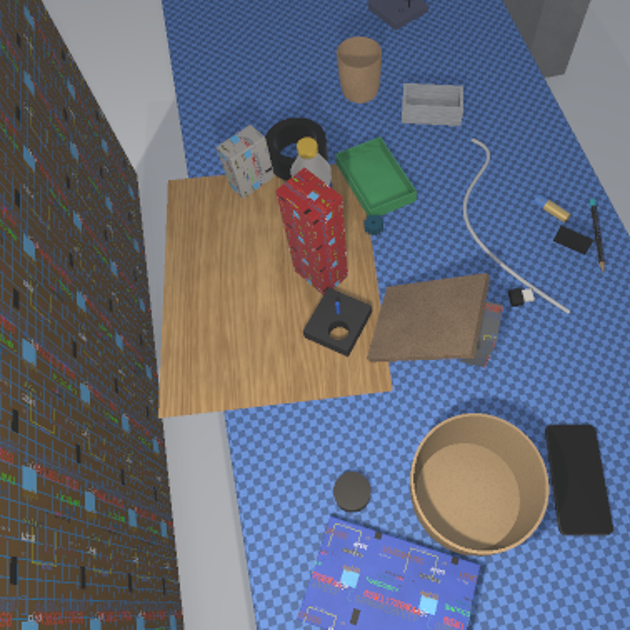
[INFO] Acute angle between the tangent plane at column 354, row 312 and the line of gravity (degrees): 89
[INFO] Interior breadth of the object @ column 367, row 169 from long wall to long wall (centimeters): 9
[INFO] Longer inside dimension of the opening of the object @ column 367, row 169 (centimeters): 14
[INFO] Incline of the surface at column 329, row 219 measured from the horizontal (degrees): 89
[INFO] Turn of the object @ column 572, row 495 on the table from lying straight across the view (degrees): 88
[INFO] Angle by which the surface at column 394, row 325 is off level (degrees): 36
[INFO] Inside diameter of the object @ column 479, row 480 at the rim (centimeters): 16
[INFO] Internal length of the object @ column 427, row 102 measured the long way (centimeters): 10
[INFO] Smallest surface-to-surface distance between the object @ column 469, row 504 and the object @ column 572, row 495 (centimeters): 4
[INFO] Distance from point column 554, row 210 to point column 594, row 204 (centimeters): 8
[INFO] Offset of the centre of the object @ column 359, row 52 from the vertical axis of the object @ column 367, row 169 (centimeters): 23
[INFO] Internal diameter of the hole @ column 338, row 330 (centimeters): 3
